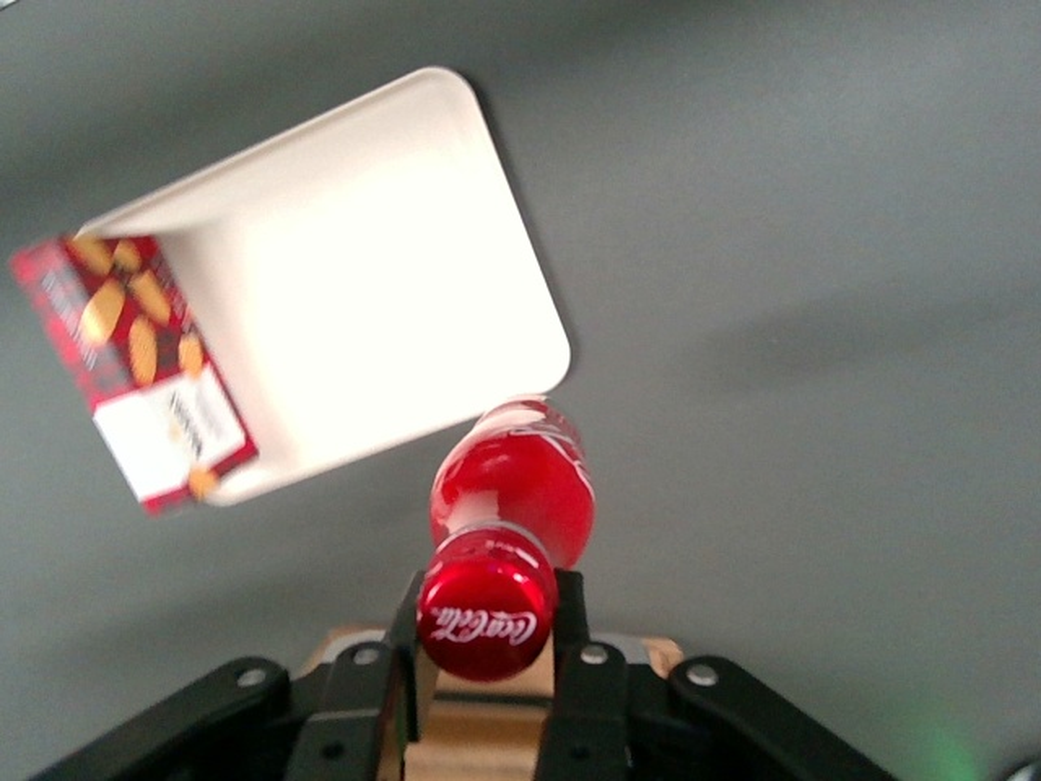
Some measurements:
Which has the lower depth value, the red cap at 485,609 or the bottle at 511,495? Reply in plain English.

Between the red cap at 485,609 and the bottle at 511,495, the one more in the foreground is the red cap.

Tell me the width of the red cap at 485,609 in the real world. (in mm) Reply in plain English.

To grasp the red cap at 485,609, the gripper must open about 26 mm.

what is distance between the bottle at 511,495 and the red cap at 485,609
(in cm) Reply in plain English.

The estimated distance from the red cap at 485,609 to the bottle at 511,495 is 5.3 cm.

